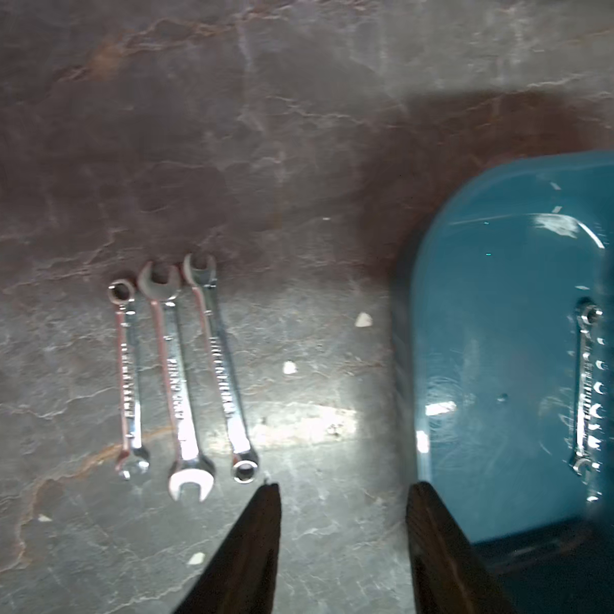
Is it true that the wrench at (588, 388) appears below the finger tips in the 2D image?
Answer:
no
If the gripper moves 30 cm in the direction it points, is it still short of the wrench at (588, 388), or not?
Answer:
no
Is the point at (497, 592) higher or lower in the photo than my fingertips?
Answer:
lower
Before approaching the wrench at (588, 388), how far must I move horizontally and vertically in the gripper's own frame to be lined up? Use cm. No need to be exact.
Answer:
right by 16 and down by 6
